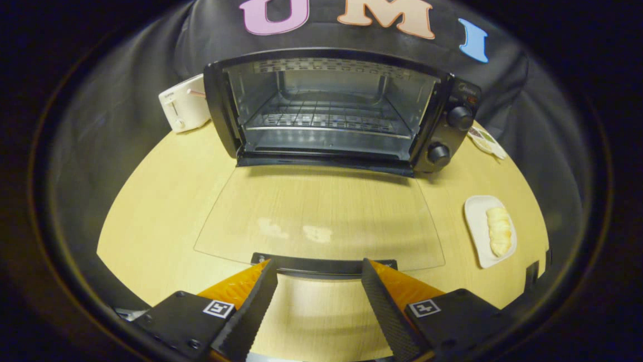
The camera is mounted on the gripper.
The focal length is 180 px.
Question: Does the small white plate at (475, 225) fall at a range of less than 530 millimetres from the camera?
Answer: yes

